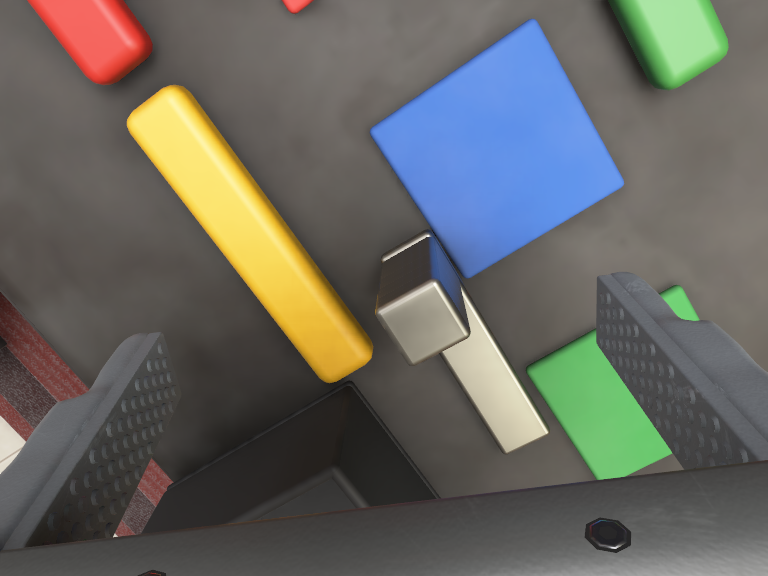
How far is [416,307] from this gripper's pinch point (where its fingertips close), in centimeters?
1.2

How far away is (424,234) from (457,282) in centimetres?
2.0

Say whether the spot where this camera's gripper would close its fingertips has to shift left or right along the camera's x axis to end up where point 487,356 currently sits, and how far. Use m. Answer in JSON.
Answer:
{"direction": "right", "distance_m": 0.037}

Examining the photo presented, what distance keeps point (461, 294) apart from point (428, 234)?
0.025 m

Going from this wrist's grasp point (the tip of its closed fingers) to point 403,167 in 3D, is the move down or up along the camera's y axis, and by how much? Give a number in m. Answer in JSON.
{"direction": "up", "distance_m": 0.051}

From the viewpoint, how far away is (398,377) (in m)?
0.230

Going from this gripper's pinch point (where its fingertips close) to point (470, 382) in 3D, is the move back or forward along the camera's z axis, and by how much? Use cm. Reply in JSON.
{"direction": "forward", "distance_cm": 6.0}

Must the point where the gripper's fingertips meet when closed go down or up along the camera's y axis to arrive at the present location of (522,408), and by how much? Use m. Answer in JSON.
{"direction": "down", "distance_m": 0.031}

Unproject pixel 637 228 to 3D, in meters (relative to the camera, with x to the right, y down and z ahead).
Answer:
(0.084, -0.020, 0.208)

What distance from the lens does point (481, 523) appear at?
71 mm

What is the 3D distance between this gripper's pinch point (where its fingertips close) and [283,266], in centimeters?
5.4

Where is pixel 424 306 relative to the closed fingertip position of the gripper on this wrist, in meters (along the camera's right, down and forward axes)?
(0.011, -0.008, 0.002)

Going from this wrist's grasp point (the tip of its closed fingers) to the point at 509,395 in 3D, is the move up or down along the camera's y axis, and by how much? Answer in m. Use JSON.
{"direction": "down", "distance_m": 0.026}

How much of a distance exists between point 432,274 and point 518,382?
75 mm

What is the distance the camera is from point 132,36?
182 millimetres

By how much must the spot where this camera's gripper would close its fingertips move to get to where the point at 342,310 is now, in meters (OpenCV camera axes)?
(-0.014, -0.005, 0.047)

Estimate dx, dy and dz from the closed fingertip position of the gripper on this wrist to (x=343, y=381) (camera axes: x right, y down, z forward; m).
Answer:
(-0.015, 0.022, 0.068)

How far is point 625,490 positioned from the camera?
0.072m

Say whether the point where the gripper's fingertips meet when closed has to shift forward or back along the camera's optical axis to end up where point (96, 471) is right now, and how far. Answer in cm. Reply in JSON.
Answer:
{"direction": "back", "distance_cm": 4.4}

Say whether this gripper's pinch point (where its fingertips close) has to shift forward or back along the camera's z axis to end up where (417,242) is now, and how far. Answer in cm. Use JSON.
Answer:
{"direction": "forward", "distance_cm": 4.0}
